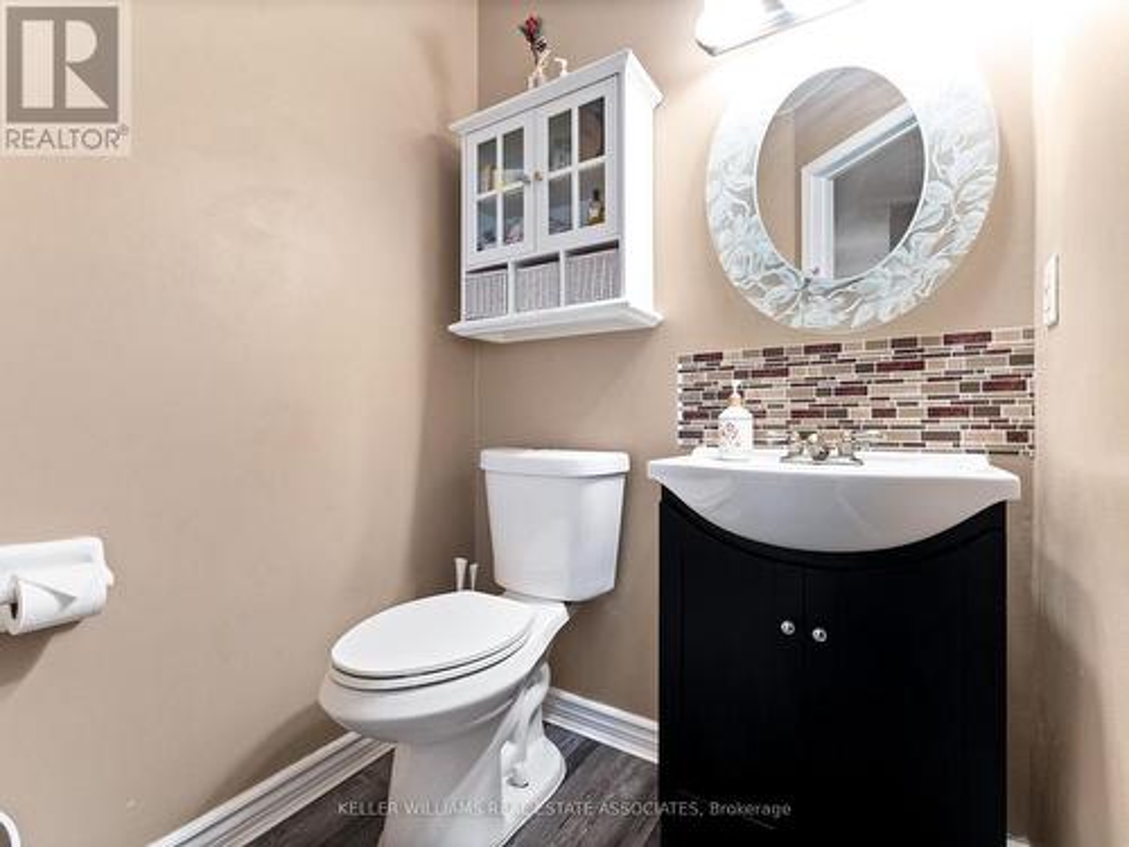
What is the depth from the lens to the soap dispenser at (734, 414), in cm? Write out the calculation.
Edges: (735, 380), (735, 458)
Real size across the view ≈ 17.5 cm
Size in the image = 458 − 380 = 78 px
Focal length ≈ 540 px
Depth = focal length × real size / size in the image = 540 × 17.5 / 78 = 121.2 cm
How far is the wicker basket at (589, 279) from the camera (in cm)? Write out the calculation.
Edges: (593, 250), (593, 303)
Real size across the view ≈ 13.7 cm
Size in the image = 303 − 250 = 53 px
Depth = focal length × real size / size in the image = 540 × 13.7 / 53 = 139.6 cm
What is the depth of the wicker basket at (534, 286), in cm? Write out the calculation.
Edges: (536, 264), (536, 310)
Real size across the view ≈ 13.1 cm
Size in the image = 310 − 264 = 46 px
Depth = focal length × real size / size in the image = 540 × 13.1 / 46 = 153.8 cm
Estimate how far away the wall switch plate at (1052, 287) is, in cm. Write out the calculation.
Edges: (1051, 255), (1051, 328)
Real size across the view ≈ 12.3 cm
Size in the image = 328 − 255 = 73 px
Depth = focal length × real size / size in the image = 540 × 12.3 / 73 = 91.0 cm
